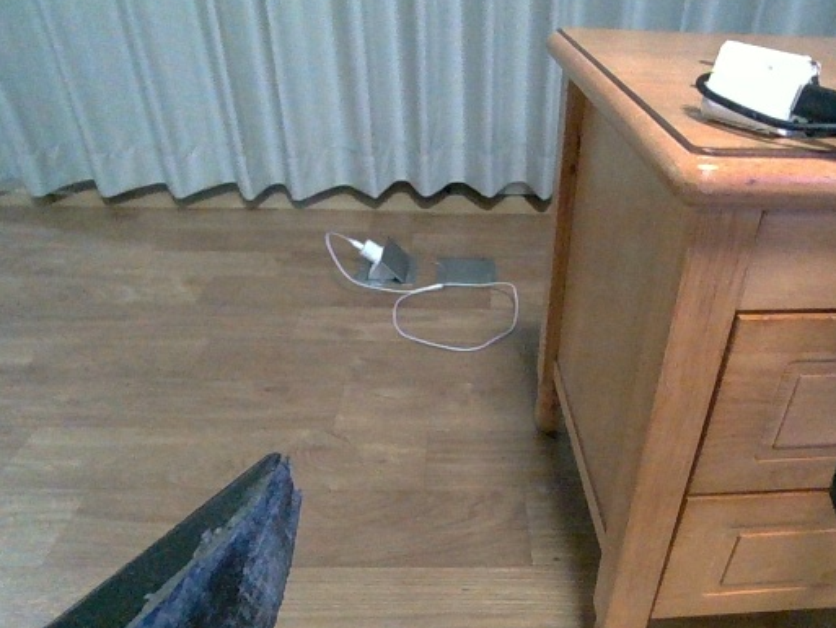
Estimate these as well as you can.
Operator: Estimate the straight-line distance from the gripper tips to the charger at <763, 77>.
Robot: 29.5 cm in a straight line.
